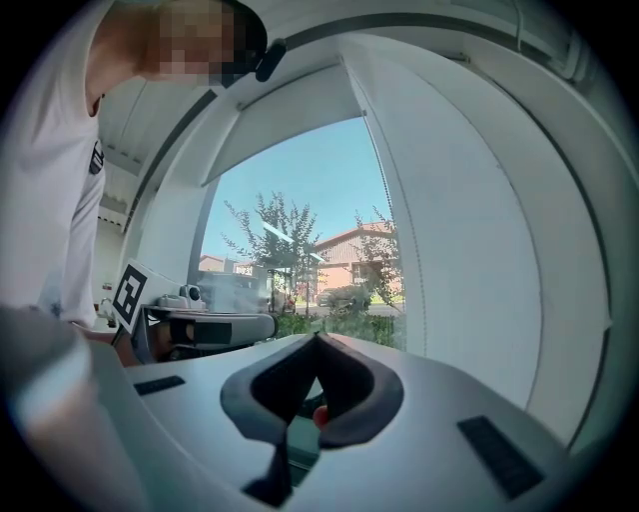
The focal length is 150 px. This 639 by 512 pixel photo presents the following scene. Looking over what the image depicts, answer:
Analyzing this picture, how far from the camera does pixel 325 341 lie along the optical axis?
0.298 feet

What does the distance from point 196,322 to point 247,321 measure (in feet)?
0.152

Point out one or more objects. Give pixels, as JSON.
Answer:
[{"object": "roller blind", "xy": [290, 106]}, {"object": "cord", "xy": [388, 197]}]

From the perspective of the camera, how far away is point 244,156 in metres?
0.502

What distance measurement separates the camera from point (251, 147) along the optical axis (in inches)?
19.74

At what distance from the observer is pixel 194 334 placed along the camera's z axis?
102mm

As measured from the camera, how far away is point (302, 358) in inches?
3.28

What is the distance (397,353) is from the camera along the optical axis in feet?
0.221

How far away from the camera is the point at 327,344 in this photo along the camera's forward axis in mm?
88

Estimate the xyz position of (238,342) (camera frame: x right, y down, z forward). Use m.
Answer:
(-0.074, 0.078, 0.118)

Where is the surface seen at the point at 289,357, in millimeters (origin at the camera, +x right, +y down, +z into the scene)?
(-16, 54, 72)

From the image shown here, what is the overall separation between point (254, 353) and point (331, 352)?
0.046 m

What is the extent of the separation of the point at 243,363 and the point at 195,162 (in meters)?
0.916

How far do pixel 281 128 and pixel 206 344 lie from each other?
2.220 feet

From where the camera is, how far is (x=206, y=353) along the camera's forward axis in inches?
4.43
